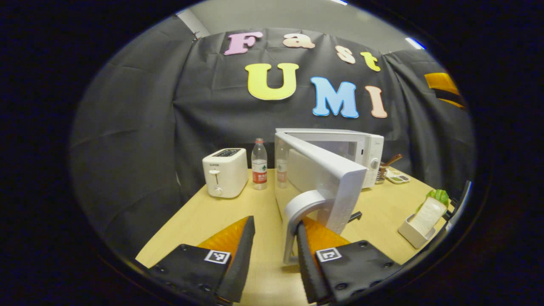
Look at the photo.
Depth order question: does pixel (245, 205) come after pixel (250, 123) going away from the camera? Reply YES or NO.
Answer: NO
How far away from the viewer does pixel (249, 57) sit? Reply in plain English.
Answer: 700 mm from the camera.
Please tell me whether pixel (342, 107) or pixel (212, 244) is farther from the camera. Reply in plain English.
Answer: I'd go with pixel (342, 107).
